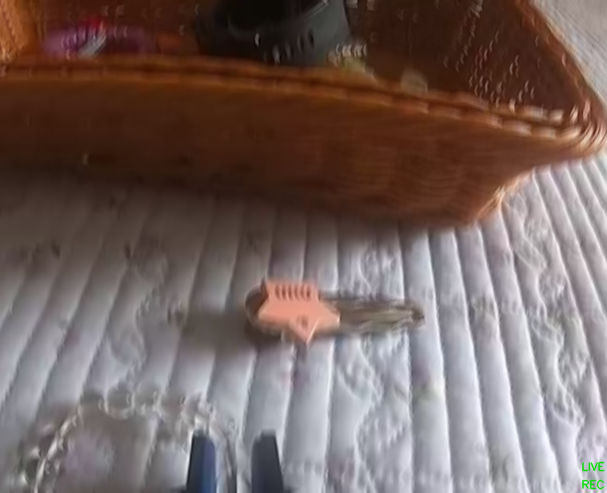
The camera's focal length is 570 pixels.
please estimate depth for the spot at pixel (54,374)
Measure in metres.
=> About 0.144 m
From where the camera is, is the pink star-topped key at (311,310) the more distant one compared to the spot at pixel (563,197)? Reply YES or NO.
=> NO
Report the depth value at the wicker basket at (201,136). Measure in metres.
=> About 0.175 m
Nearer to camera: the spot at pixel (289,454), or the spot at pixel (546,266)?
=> The spot at pixel (289,454)
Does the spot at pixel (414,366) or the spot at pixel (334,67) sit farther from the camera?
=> The spot at pixel (334,67)
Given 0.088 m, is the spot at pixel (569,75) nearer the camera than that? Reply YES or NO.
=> NO
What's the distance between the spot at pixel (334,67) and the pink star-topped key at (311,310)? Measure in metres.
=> About 0.120 m
